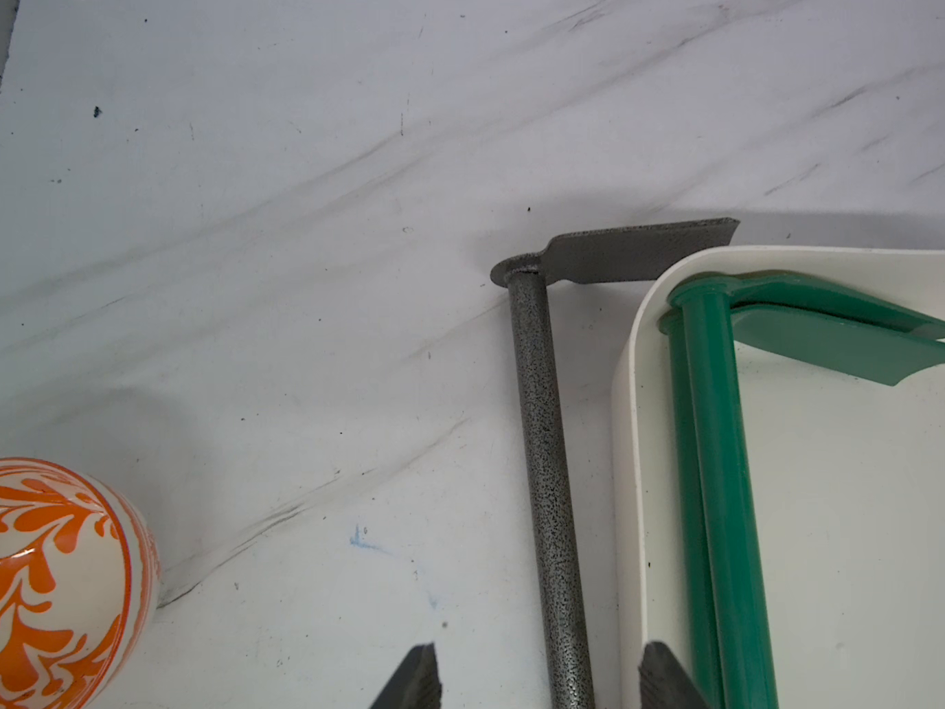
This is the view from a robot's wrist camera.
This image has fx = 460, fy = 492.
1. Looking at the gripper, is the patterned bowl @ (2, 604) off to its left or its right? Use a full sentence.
The side of the gripper that the patterned bowl @ (2, 604) is on is the left.
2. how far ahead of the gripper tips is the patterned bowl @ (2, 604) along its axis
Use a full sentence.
The fingertips would draw level with the patterned bowl @ (2, 604) after a forward move of 95 mm.
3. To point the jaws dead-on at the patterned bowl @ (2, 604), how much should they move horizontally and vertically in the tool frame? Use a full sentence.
In the gripper's frame, pointing the fingers straight at the patterned bowl @ (2, 604) calls for a shift of 247 mm left and 93 mm down.
